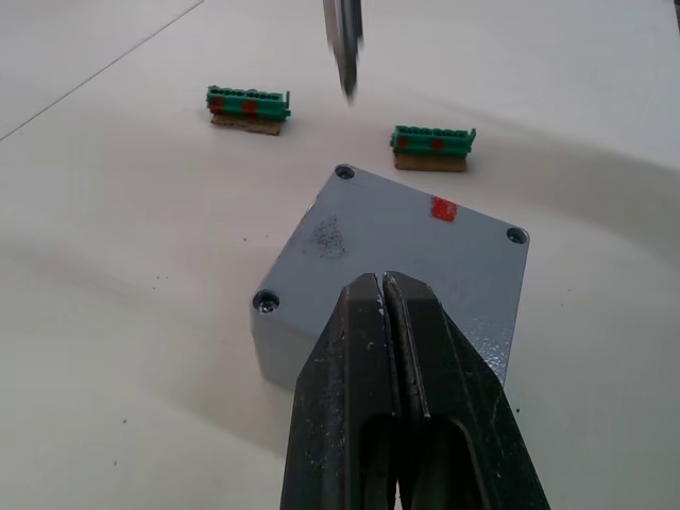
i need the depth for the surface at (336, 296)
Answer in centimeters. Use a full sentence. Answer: Seen from the camera, the surface at (336, 296) lies at a depth of 12.4cm.
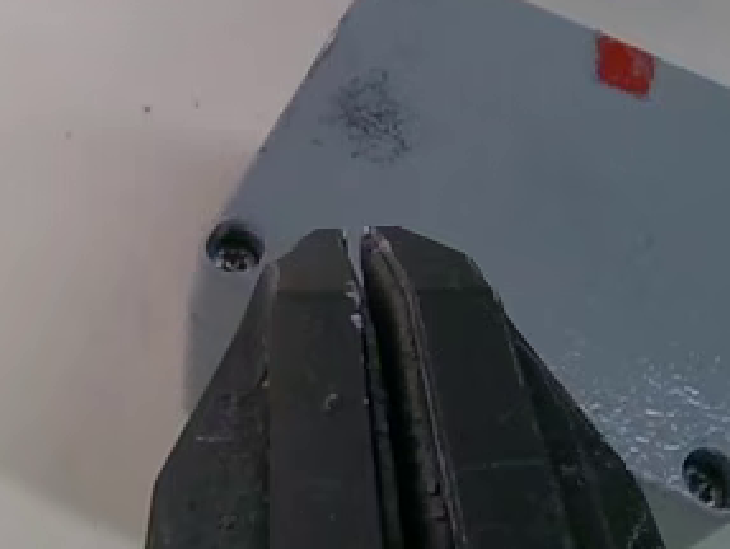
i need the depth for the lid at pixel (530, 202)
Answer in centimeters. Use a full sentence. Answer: Seen from the camera, the lid at pixel (530, 202) lies at a depth of 14.5cm.
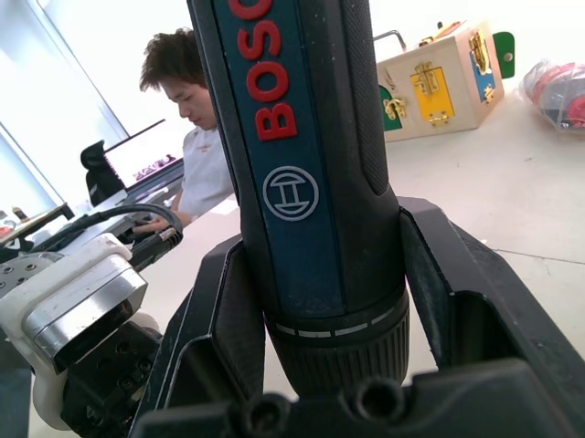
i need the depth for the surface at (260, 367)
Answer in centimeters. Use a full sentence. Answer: Seen from the camera, the surface at (260, 367) lies at a depth of 8.0cm.
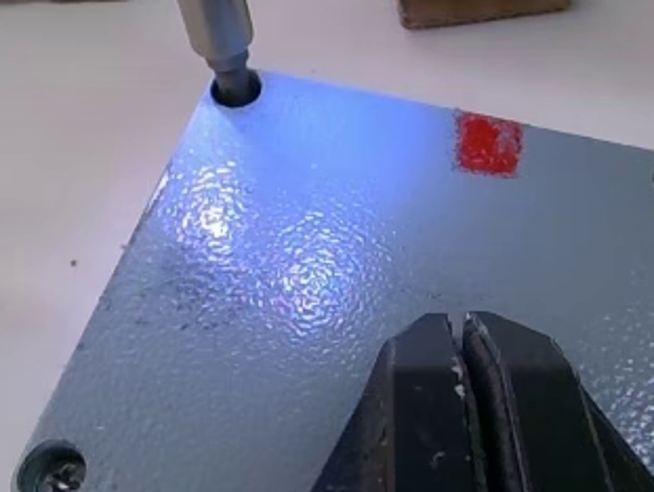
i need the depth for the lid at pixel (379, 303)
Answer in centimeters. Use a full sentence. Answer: Seen from the camera, the lid at pixel (379, 303) lies at a depth of 10.4cm.
